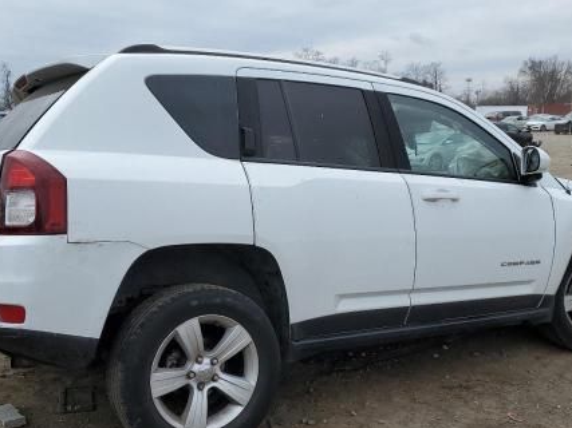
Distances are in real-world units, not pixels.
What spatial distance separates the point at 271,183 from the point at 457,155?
1.43m

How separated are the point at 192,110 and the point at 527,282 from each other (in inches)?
94.9

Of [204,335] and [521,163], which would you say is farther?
[521,163]

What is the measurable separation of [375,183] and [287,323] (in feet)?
2.87

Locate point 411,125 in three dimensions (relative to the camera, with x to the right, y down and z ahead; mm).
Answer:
(729, -514, 4045)

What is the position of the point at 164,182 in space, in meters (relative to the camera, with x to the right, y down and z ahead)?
(-0.53, -0.14, 3.05)

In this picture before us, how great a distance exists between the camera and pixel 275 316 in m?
3.52

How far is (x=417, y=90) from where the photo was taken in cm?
418

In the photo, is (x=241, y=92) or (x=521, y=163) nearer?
(x=241, y=92)

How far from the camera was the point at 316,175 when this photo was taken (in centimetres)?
350

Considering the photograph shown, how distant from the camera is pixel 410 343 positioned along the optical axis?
5.02 meters

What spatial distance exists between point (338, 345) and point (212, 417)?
0.77 metres

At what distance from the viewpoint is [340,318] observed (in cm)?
359

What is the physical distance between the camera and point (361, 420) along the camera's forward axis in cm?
376

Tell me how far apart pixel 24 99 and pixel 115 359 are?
64.3 inches

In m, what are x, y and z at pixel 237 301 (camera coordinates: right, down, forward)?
(-0.22, 0.41, 3.20)

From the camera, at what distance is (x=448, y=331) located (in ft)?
13.3

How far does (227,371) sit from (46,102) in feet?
5.03

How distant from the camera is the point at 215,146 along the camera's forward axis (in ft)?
10.8

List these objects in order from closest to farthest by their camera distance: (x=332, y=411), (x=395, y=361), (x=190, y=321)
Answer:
(x=190, y=321)
(x=332, y=411)
(x=395, y=361)

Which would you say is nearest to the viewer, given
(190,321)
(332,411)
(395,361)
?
(190,321)

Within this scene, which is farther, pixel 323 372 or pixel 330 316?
pixel 323 372

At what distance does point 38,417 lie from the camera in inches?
146
